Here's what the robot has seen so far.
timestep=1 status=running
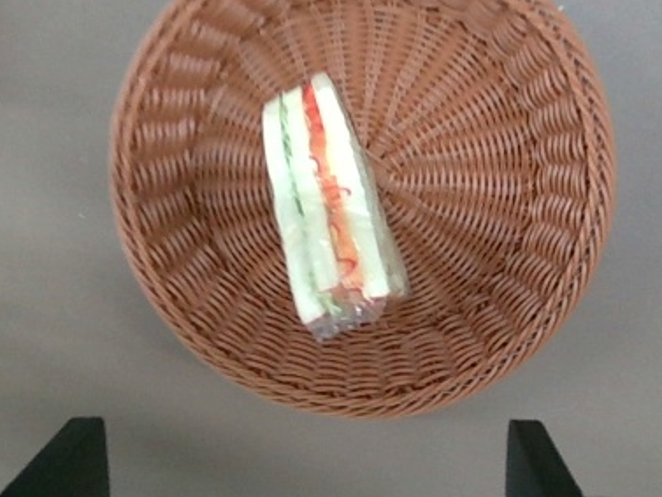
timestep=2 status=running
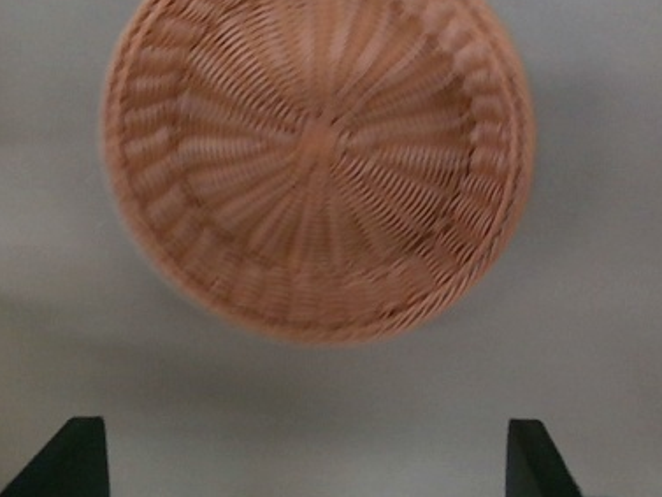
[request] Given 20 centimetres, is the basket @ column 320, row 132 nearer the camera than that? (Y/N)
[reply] N
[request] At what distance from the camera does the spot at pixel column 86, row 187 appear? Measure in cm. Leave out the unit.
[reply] 54.9
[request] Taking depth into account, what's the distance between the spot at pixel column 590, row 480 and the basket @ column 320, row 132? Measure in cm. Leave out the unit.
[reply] 39.7
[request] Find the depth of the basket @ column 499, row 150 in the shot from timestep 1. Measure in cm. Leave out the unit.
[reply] 42.4
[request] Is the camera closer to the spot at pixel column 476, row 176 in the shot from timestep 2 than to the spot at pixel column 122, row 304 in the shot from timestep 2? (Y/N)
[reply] Y
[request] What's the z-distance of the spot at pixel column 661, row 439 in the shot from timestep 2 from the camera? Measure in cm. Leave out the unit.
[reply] 59.0
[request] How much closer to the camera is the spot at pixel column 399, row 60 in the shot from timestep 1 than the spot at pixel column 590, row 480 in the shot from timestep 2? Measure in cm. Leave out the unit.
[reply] 19.5
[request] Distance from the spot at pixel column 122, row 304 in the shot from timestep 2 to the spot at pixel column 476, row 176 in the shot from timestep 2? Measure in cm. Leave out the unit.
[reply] 31.5
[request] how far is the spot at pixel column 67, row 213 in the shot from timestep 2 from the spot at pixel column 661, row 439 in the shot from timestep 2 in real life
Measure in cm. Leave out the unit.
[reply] 53.9
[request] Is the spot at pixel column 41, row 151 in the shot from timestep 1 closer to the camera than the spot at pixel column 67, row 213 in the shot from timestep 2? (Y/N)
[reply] Y
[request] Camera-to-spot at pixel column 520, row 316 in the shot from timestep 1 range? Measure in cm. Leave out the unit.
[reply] 41.6
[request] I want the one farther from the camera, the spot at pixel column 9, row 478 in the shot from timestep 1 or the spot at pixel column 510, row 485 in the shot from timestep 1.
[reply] spot at pixel column 9, row 478 in the shot from timestep 1
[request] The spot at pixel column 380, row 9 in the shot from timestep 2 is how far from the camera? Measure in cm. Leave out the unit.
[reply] 46.2
